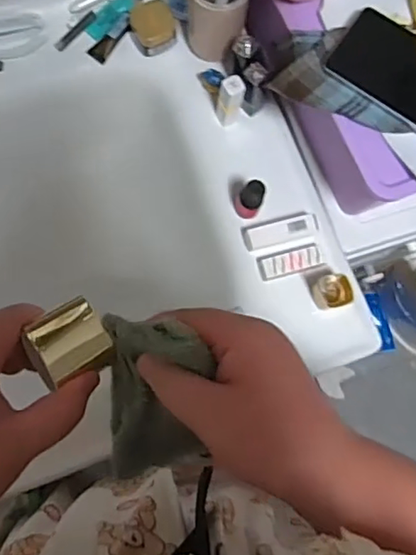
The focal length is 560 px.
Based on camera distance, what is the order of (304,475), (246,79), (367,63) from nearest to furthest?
(304,475) < (246,79) < (367,63)

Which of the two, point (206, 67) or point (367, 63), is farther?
point (367, 63)

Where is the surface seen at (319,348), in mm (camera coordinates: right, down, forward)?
(104, 64, 551)

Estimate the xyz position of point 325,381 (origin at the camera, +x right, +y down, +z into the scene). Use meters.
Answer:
(0.265, 0.229, 1.334)

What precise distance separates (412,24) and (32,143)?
0.419m

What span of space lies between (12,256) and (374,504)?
0.544m

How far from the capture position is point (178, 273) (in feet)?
2.138

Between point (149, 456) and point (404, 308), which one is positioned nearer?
point (149, 456)

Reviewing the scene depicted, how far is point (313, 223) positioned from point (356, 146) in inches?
4.06

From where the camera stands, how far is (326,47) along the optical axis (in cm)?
47.3

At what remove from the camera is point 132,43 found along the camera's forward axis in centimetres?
59.3

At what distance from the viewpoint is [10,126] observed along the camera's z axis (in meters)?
0.613

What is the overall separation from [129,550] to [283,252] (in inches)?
11.91

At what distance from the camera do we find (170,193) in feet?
2.059

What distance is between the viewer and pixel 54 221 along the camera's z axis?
2.206ft

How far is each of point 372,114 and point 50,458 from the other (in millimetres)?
413

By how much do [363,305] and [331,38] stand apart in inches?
9.93

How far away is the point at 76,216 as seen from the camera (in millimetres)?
668

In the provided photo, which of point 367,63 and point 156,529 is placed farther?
point 367,63

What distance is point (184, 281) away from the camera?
2.130 ft

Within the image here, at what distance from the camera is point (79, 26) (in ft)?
1.924

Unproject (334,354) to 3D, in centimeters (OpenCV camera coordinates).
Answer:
(11.7, 6.9, 54.9)

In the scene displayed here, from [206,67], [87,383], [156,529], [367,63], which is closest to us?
[87,383]
